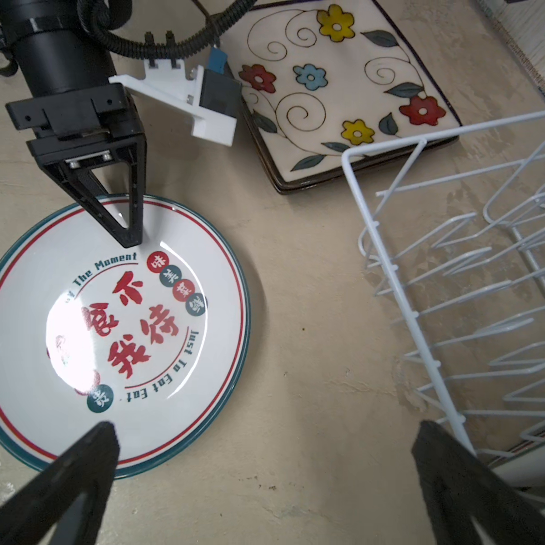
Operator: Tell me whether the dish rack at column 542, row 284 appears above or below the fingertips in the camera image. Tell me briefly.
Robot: The dish rack at column 542, row 284 appears above the fingertips in the camera image.
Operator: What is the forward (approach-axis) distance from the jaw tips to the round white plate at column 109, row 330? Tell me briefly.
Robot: Looks like 14.0 centimeters.
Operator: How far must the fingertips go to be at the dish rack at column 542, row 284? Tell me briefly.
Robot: Something like 36.8 centimeters.
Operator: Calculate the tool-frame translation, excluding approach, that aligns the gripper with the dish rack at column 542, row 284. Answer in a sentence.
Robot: Aligning the claw with the dish rack at column 542, row 284 in the gripper's own frame takes 28.7 centimeters right and 6.8 centimeters down.
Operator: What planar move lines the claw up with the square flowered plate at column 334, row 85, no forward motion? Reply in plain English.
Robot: 7.0 centimeters right and 10.6 centimeters up to line up with the square flowered plate at column 334, row 85.
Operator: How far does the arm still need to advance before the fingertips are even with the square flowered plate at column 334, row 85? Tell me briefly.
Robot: The square flowered plate at column 334, row 85: 31.7 centimeters.
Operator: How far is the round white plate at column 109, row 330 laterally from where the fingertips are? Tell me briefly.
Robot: Best guess: 13.0 centimeters left.
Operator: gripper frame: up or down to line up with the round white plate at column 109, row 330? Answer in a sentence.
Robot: For pointing at the round white plate at column 109, row 330, the required vertical shift in gripper coordinates is down.
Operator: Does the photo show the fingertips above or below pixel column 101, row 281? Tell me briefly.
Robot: The fingertips appear below pixel column 101, row 281 in the photo.
